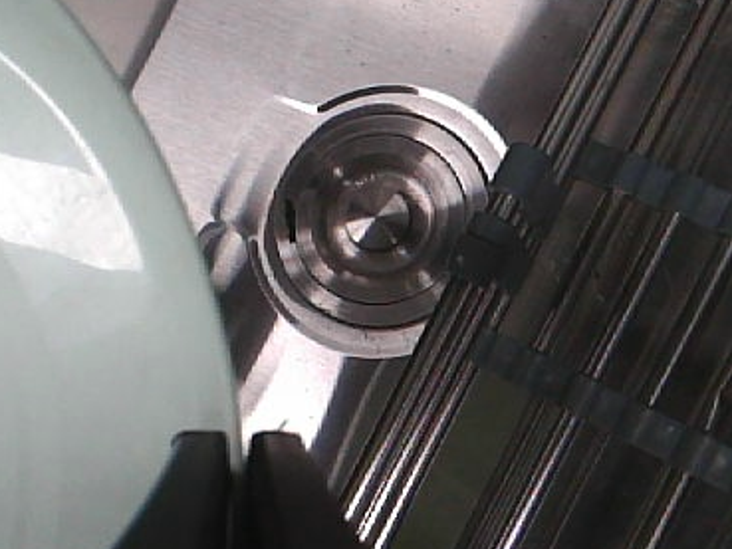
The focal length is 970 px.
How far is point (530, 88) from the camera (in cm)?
47.8
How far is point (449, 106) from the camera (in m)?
0.494
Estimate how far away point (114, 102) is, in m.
0.138
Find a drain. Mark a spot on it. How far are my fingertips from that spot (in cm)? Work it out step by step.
Where the fingertips would meet: pixel (243, 503), depth ≈ 12.0 cm
Drain: pixel (375, 199), depth ≈ 50.0 cm
Forward = object depth - fingertip depth = 50.0 - 12.0 = 38.0 cm
Right of the fingertips ≈ 6.8 cm
Down from the fingertips ≈ -6.2 cm
Distance = √(forward² + right² + down²) = √(38.0² + 6.8² + (-6.2)²) = 39.1 cm
